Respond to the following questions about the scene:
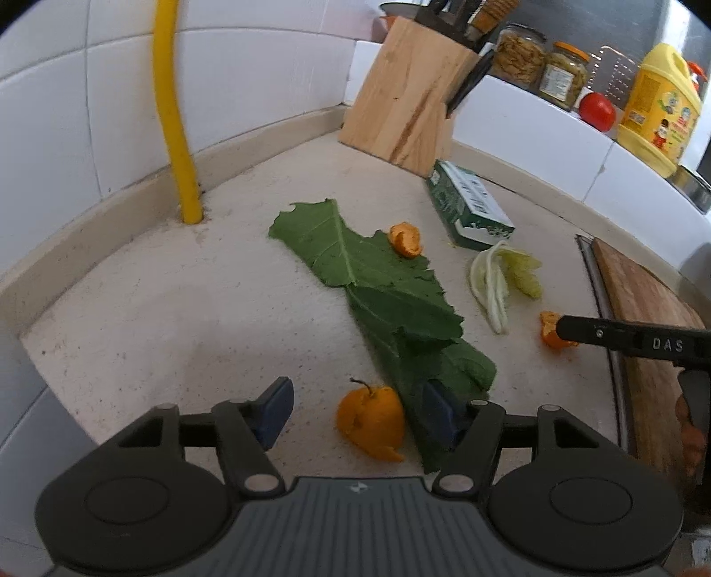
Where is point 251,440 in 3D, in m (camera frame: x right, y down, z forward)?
(-0.027, 0.033, 0.076)

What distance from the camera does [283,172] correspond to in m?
0.357

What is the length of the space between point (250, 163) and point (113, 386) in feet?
0.968

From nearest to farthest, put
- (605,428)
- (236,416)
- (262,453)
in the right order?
(262,453)
(236,416)
(605,428)

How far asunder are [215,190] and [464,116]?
1.306 ft

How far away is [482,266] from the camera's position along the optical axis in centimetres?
26.3

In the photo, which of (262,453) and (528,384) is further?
(528,384)

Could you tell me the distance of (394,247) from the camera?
280 millimetres

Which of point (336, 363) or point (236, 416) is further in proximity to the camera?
point (336, 363)

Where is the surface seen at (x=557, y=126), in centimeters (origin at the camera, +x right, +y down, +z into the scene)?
(31.5, -28.8, 39.3)

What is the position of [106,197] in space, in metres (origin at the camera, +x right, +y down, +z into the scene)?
(-0.204, -0.091, 0.202)

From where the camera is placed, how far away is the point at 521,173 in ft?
1.501

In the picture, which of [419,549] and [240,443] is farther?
[240,443]

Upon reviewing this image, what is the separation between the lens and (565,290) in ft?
1.029

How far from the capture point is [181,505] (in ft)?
0.150

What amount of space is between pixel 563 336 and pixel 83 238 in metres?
0.371

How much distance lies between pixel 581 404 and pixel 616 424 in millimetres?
45

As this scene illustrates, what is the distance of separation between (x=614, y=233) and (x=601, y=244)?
107 mm

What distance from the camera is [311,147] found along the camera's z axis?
1.410 ft

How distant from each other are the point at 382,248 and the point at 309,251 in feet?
0.223

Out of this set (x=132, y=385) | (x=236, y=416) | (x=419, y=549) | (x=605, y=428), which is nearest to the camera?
(x=419, y=549)

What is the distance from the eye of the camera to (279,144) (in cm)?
38.5

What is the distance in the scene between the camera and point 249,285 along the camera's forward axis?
0.226m
